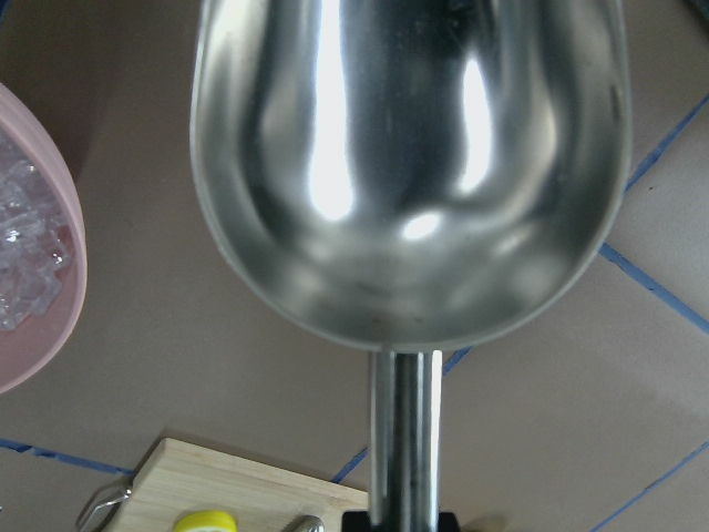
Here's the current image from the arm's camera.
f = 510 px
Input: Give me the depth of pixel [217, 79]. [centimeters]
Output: Around 13.8cm.
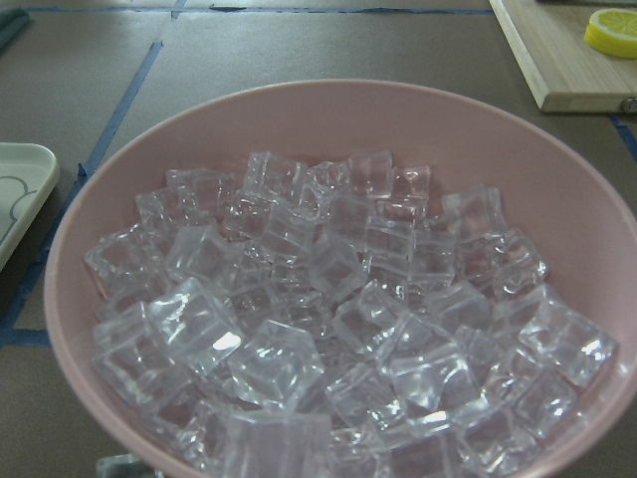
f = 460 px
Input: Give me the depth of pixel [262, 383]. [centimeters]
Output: Around 15.9cm.
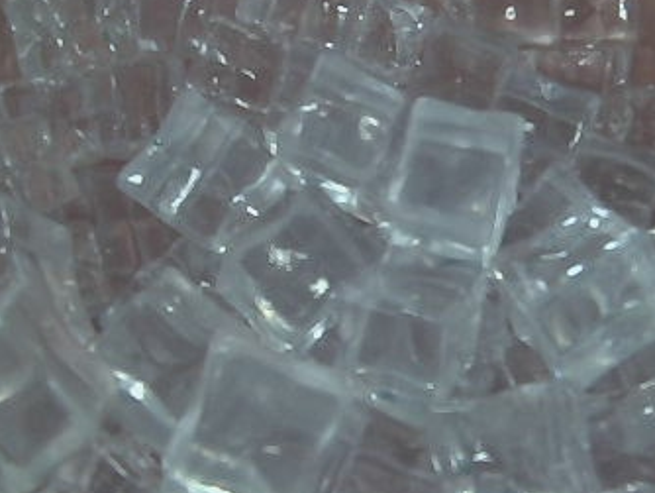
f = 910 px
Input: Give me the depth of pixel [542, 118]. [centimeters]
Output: Around 20.7cm.
